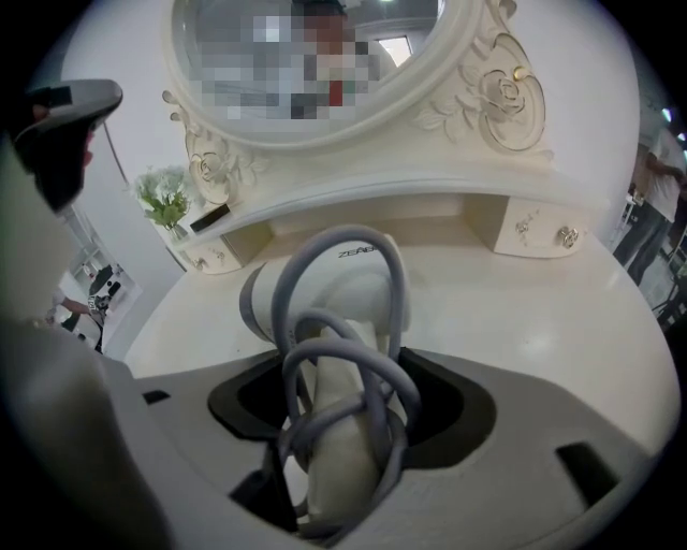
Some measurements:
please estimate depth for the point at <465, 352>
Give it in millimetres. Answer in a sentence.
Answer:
The z-distance from the camera to the point at <465, 352> is 105 mm.
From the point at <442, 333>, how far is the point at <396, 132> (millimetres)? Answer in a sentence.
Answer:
The vector from the point at <442, 333> to the point at <396, 132> has a length of 253 mm.
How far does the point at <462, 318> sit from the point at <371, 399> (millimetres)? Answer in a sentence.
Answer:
The point at <462, 318> lies at a distance from the point at <371, 399> of about 114 mm.
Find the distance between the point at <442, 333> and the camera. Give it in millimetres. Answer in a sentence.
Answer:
Along the camera's viewing axis, the point at <442, 333> is 122 mm out.
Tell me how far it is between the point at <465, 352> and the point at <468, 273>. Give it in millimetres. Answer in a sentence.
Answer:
The segment joining the point at <465, 352> and the point at <468, 273> has a length of 91 mm.
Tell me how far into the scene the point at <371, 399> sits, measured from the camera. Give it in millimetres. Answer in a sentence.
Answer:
Seen from the camera, the point at <371, 399> lies at a depth of 62 mm.
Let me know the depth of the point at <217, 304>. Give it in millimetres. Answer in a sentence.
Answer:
The point at <217, 304> appears at a camera distance of 218 mm.
